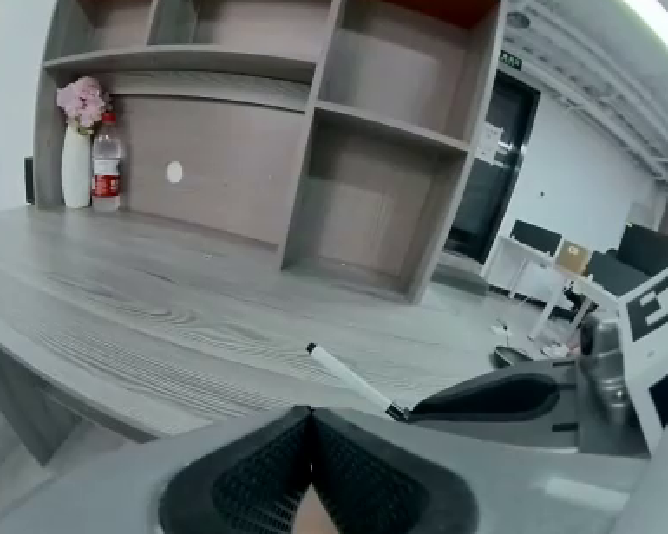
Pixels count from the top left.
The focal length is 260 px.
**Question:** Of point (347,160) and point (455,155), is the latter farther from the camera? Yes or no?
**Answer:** No

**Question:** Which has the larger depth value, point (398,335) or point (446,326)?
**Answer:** Point (446,326)

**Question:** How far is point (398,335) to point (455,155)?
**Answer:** Around 12.4 inches

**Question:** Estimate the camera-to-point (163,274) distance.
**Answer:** Around 12.8 inches

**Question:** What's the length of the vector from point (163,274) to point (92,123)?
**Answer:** Around 17.4 inches

